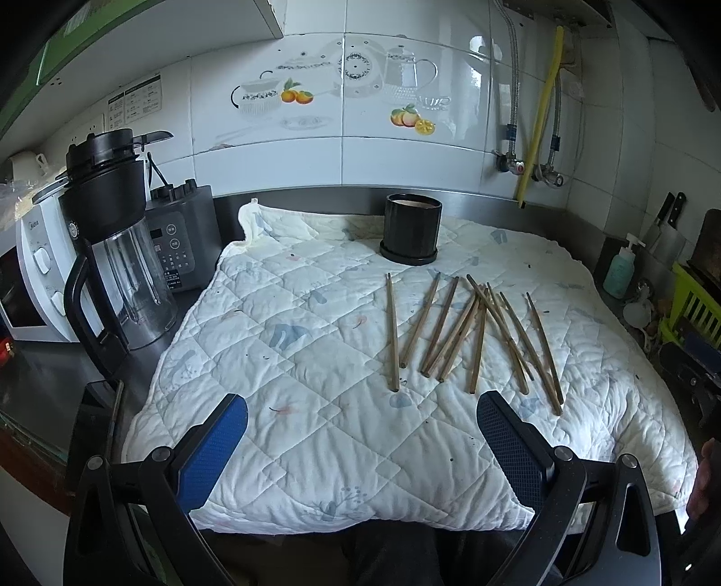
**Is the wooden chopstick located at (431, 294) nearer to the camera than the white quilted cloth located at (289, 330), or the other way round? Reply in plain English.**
The white quilted cloth, by the look of it.

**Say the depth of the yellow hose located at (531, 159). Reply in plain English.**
Roughly 51.7 cm from the viewpoint.

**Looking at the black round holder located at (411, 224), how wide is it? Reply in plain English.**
It's about 10.0 cm across.

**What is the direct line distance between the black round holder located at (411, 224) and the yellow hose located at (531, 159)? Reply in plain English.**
I get 41.2 cm.

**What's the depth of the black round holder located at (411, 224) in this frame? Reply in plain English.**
About 46.1 cm from the camera.

